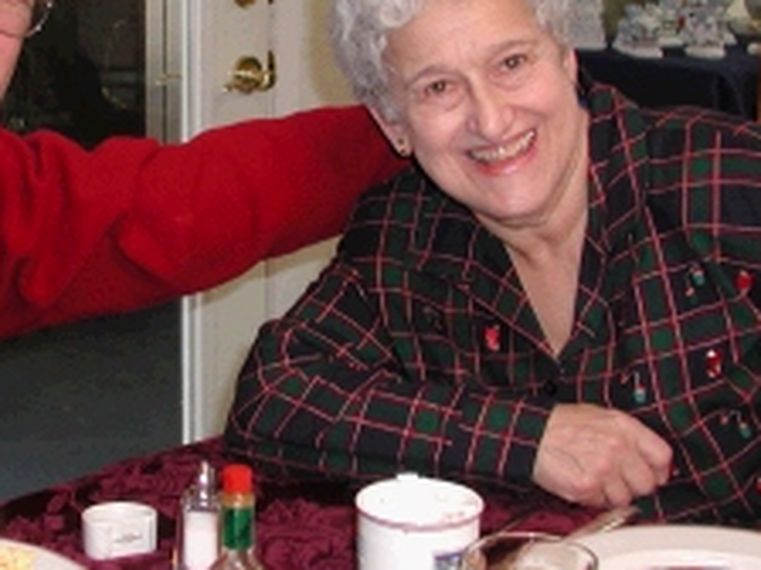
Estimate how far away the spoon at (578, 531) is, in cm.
125.4
